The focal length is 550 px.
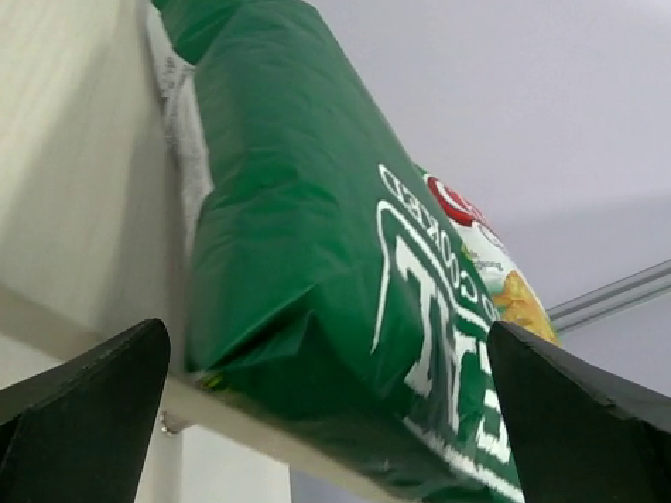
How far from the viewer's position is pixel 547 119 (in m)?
0.531

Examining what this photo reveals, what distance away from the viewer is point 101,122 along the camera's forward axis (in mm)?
182

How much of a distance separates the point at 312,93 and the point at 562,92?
0.432m

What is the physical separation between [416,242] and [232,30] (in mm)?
86

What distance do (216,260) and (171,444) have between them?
49.1 cm

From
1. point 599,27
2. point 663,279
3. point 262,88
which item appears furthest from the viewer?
point 663,279

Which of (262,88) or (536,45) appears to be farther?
(536,45)

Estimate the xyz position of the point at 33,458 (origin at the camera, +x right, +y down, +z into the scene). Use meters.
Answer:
(-0.046, 0.031, 0.082)

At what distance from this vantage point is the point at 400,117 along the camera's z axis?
1.669 ft

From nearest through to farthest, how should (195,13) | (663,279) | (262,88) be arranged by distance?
(262,88) < (195,13) < (663,279)

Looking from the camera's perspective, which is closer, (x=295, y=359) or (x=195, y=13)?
(x=295, y=359)

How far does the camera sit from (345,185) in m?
0.129

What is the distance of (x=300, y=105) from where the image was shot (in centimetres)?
14.1

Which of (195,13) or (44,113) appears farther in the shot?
(195,13)

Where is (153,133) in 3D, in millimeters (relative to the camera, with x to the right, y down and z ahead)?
(-69, -44, 209)

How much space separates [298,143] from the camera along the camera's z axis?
129 mm

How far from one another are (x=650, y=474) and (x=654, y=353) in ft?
2.437

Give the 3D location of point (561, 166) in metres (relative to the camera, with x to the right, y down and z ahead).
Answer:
(0.238, -0.090, 0.580)

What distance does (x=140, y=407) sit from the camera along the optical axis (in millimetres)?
127

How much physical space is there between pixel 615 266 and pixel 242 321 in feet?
2.454

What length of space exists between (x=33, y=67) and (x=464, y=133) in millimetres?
429

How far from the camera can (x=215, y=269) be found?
4.26 inches

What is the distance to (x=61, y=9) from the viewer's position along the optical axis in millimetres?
192
